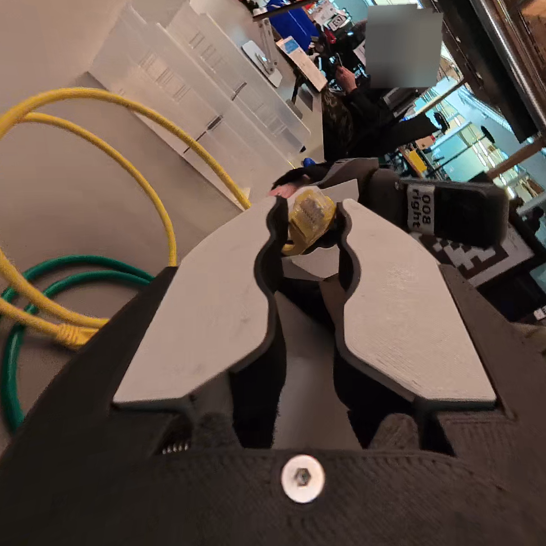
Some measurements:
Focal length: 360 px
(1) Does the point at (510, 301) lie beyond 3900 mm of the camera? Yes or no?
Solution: No.
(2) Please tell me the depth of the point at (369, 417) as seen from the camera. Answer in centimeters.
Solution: 7.6 cm.
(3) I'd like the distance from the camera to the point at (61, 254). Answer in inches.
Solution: 11.0 in.
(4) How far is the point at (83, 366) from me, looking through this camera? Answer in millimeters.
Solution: 77 mm.
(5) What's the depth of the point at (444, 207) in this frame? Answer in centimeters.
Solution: 25.2 cm.
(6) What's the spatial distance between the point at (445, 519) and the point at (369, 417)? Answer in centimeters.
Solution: 2.8 cm.
